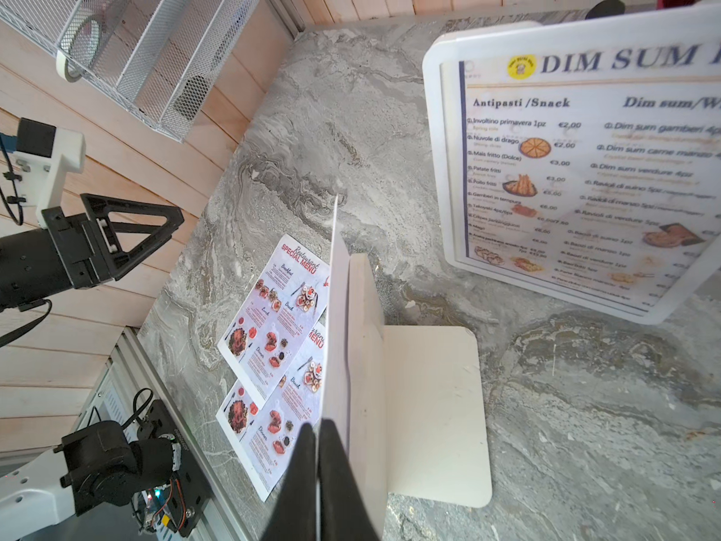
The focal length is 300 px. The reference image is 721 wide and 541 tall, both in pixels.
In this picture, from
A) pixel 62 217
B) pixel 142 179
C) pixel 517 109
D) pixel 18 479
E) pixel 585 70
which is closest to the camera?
pixel 585 70

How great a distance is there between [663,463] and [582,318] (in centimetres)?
10.5

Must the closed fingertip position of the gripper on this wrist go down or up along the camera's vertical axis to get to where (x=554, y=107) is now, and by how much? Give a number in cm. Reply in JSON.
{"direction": "up", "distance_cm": 13.1}

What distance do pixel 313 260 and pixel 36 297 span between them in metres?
0.303

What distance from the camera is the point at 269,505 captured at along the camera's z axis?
1.200 feet

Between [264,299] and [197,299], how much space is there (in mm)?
168

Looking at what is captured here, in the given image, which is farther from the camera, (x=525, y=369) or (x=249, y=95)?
(x=249, y=95)

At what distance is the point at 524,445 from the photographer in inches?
11.44

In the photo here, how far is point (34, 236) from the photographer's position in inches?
8.38

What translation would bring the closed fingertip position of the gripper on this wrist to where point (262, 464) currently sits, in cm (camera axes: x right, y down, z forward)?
(-11.8, 18.8, 29.1)

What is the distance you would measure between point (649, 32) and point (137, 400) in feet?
2.426

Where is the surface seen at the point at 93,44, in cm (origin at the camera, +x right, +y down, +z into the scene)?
(-37.2, -29.4, 37.0)

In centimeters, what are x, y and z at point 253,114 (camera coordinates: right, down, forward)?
(-24.5, -33.0, 65.5)

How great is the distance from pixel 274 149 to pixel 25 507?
22.03 inches

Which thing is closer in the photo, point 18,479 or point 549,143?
point 549,143

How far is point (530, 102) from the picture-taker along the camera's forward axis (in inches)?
7.10

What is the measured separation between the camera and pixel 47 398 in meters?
0.541

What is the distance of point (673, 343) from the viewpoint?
275 millimetres

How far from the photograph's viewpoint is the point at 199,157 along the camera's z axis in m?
0.592

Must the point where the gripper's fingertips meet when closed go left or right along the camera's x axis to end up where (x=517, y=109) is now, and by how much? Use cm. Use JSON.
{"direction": "right", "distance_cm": 10.1}

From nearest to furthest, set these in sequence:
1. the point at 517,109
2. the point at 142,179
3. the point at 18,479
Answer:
the point at 517,109 < the point at 18,479 < the point at 142,179

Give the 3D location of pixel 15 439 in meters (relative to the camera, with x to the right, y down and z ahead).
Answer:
(-0.701, 0.323, 0.524)

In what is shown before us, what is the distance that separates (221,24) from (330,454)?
616 millimetres

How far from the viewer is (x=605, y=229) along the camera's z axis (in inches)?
8.88

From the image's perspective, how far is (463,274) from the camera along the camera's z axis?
35.4cm

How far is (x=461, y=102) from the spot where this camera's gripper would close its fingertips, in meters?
0.194

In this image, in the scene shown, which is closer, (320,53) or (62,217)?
(62,217)
